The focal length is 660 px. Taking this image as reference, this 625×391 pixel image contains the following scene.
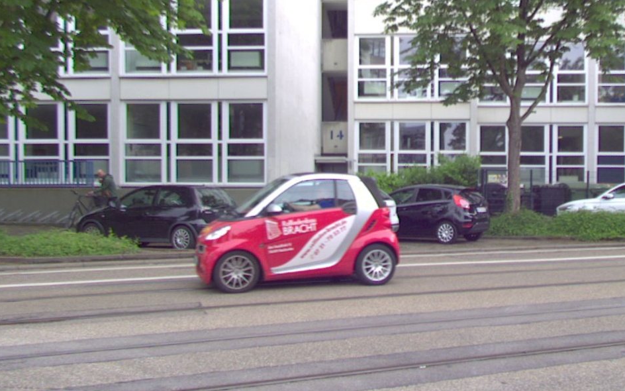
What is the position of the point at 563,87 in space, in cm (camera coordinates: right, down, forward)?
(1176, -490, 2957)

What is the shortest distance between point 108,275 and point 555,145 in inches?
926

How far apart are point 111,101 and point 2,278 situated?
1403 cm

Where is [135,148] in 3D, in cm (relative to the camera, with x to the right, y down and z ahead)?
(-633, -168, 2538)

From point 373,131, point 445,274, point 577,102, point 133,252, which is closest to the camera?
point 445,274

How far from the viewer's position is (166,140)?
944 inches

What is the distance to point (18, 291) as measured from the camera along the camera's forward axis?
931 cm

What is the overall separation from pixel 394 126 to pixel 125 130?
11278 millimetres

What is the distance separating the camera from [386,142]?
96.2 ft

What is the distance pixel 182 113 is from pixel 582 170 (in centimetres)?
1834

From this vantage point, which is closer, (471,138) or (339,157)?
(471,138)

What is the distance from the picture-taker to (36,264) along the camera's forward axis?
487 inches

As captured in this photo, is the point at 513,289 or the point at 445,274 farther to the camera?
the point at 445,274

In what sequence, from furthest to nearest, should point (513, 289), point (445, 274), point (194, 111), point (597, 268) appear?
point (194, 111)
point (597, 268)
point (445, 274)
point (513, 289)

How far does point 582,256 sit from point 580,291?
519 cm

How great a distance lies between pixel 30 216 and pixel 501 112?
19514 mm

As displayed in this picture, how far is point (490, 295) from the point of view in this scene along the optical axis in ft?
26.8

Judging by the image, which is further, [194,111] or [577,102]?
[577,102]

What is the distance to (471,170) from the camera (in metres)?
23.5

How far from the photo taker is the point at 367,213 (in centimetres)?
894

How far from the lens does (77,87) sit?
24.4 m

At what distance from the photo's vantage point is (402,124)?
2922cm

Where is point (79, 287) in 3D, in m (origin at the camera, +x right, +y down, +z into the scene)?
(-3.15, 1.23, 9.66)
